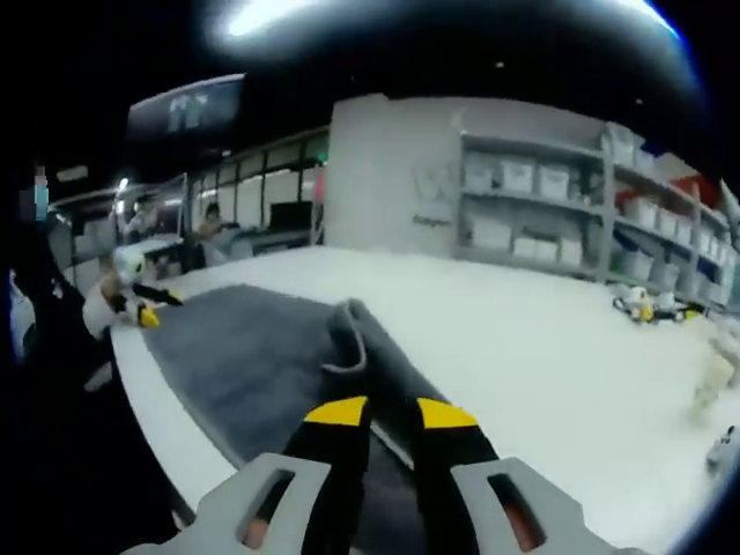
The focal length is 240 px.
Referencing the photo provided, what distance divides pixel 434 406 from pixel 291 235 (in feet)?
9.823

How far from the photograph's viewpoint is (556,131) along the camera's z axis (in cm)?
187.6

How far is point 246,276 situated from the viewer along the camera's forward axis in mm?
682

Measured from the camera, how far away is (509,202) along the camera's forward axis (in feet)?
7.749

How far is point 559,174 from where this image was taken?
1.569 meters

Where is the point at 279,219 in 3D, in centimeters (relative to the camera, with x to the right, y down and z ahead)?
(-181.1, -118.3, 379.9)

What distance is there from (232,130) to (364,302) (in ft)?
2.577

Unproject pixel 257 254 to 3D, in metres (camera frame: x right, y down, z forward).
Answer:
(-1.354, -0.354, 2.331)

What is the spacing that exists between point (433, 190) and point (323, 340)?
8.837 feet

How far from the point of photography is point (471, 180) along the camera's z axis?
2065 millimetres

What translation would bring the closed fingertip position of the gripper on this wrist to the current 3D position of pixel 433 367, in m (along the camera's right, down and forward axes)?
(0.050, 0.045, 0.172)

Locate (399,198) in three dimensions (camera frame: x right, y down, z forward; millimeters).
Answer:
(169, -1080, 2807)

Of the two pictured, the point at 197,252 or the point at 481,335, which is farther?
the point at 197,252

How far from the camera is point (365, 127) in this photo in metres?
2.640

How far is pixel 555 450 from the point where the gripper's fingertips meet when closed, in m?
0.179

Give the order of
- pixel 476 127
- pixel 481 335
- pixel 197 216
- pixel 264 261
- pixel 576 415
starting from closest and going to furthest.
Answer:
pixel 576 415 → pixel 481 335 → pixel 264 261 → pixel 476 127 → pixel 197 216

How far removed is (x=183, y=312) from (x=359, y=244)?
279.2cm

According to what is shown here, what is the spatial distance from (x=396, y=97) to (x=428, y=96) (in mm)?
416

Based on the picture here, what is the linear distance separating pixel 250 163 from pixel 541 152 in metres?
5.110

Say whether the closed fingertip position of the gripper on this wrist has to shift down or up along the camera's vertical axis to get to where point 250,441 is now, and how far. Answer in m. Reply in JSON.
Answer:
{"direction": "down", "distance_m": 0.073}

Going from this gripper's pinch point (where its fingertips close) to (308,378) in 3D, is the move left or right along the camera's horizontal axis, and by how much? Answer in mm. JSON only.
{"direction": "left", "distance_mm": 98}

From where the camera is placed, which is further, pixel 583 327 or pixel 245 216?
pixel 245 216

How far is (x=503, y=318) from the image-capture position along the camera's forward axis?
46.3cm

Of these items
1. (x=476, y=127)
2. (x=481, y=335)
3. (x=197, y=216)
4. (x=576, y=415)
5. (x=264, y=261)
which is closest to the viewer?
(x=576, y=415)

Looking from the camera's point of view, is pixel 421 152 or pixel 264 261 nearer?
pixel 264 261

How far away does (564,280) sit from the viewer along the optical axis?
2.830 feet

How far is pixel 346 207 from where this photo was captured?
2.996m
